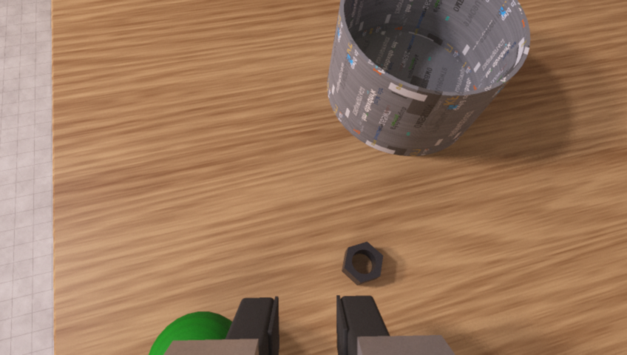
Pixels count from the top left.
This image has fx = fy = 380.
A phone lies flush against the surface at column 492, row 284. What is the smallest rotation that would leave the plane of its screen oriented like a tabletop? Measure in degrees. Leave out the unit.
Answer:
0
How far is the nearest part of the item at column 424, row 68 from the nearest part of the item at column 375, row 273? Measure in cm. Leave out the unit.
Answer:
6.2
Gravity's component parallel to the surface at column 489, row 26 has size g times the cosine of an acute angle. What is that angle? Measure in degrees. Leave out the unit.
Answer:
0
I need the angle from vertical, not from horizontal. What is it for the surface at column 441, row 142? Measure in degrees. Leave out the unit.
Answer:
0
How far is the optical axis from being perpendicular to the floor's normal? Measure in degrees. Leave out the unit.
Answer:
66
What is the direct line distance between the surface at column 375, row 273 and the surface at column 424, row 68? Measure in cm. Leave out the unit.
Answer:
14.8
